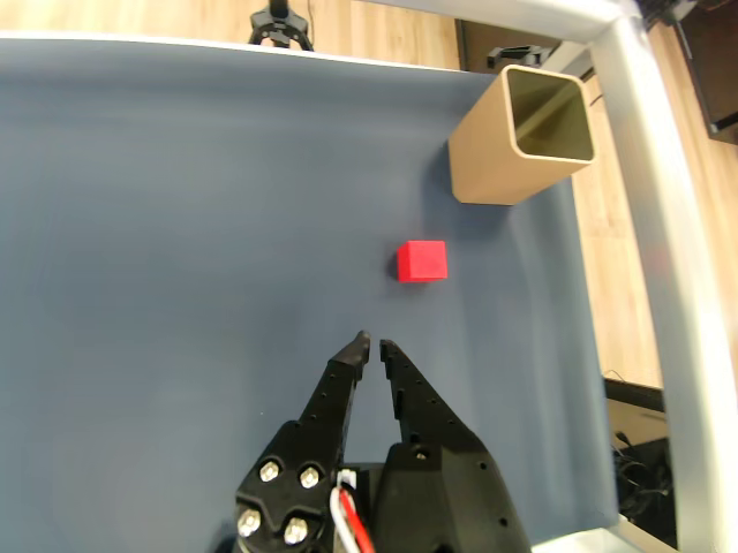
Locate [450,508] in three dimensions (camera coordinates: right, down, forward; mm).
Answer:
(21, 56, 68)

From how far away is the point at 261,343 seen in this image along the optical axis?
22.7cm

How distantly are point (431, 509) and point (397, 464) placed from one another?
0.041 ft

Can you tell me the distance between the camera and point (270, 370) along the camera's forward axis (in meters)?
0.226

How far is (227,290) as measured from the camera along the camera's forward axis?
228mm

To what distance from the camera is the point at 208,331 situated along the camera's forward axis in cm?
22.2

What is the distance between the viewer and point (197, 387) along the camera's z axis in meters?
0.217

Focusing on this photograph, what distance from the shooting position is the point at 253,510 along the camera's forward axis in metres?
0.071

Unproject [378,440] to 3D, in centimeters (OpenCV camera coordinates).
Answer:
(1.5, 13.9, 24.0)

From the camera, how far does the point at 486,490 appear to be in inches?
2.82

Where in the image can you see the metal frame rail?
(659,206)

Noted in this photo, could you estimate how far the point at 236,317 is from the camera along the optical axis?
22.6 centimetres
